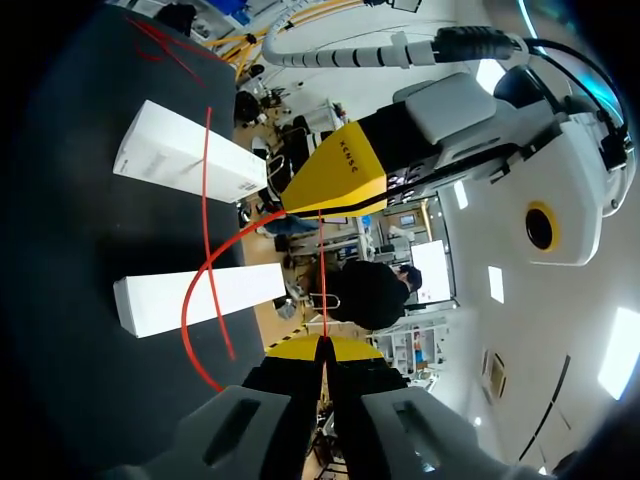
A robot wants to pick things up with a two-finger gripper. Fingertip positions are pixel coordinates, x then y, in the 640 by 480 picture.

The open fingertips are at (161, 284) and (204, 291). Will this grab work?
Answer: Yes

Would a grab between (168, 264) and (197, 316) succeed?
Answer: Yes

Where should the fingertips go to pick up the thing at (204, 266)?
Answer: [[164, 293], [203, 299]]

